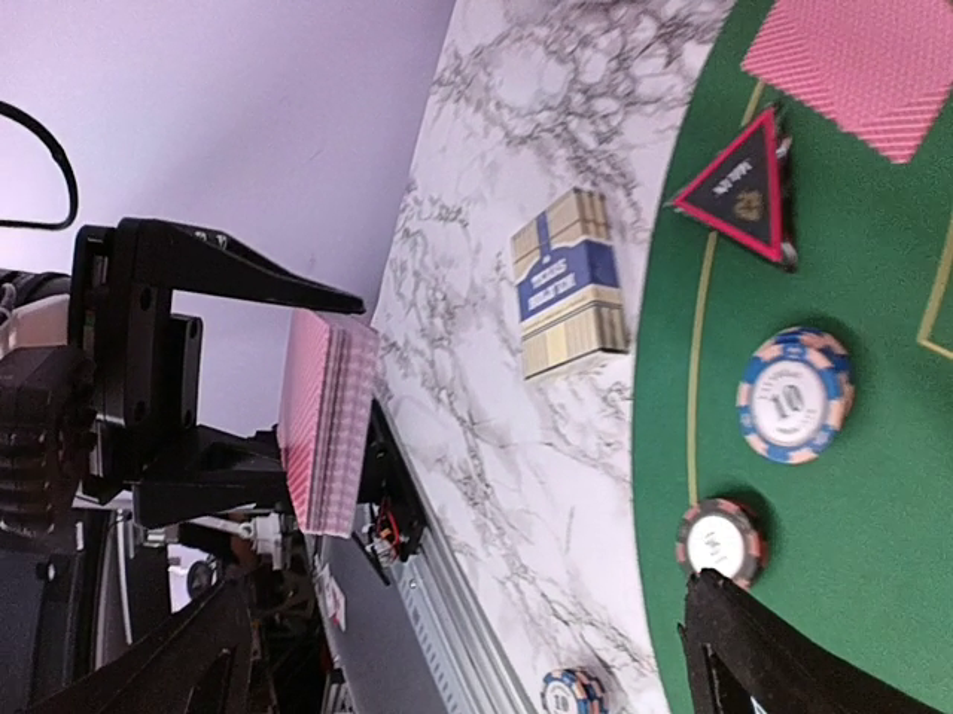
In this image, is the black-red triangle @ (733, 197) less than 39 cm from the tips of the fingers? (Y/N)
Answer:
Y
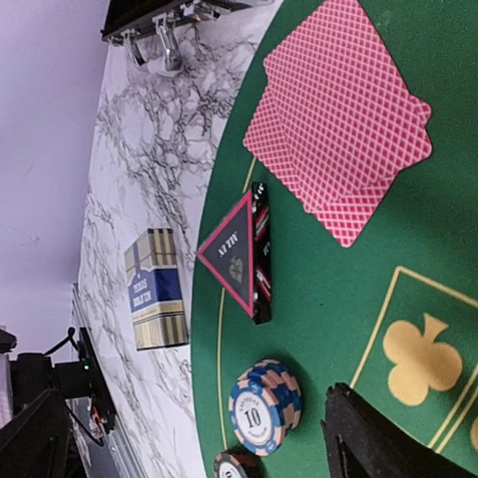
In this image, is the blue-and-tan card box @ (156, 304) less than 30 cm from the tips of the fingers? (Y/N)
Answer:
Y
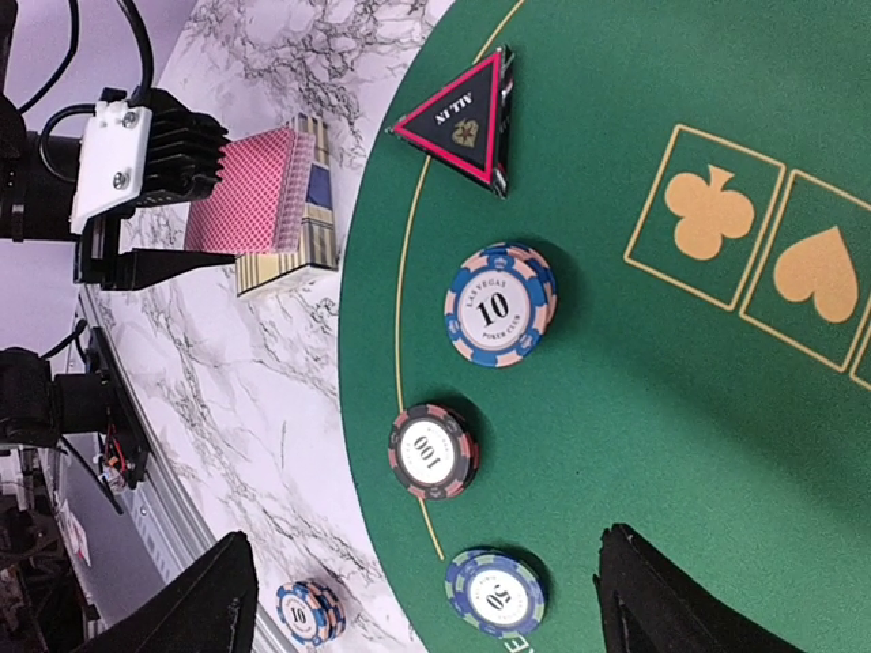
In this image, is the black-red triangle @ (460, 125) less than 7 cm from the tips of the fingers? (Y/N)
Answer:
N
